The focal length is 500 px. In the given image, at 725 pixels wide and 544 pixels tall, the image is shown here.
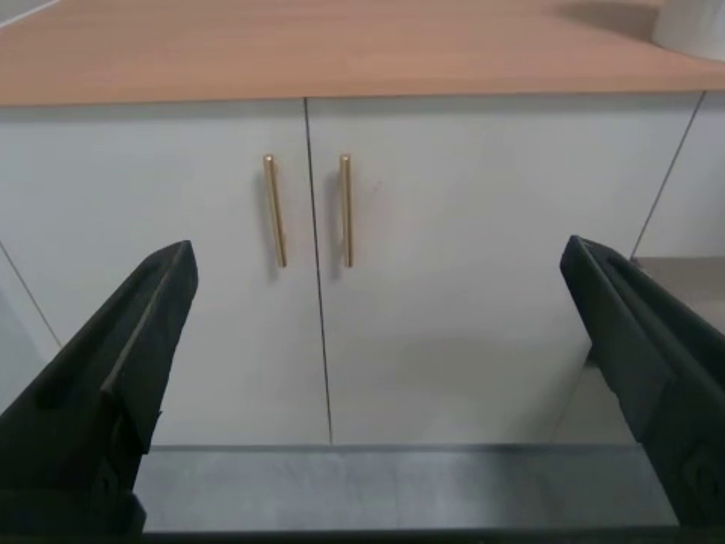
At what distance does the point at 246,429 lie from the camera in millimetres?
890

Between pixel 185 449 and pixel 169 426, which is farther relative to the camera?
pixel 185 449

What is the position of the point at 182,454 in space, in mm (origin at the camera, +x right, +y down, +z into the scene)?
(-385, 390, 1034)

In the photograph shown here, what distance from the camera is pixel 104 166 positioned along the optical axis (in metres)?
0.548

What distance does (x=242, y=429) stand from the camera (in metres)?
0.890

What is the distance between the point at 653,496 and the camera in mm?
959

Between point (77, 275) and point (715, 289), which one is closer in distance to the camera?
point (77, 275)

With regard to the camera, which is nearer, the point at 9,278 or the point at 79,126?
the point at 79,126

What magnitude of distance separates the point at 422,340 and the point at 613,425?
1.472ft

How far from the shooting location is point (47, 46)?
0.601 m

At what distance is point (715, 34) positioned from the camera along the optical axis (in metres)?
0.498

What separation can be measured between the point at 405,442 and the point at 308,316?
380 mm

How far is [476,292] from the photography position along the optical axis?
0.689 metres

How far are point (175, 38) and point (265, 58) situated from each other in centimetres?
16.5

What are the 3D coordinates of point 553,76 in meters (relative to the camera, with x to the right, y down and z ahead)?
(0.188, -0.192, 0.486)

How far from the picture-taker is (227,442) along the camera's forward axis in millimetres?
915

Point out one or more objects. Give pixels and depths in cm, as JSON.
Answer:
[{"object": "cupboard doors", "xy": [310, 302], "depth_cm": 69.3}]

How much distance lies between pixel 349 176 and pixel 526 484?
77.3 cm
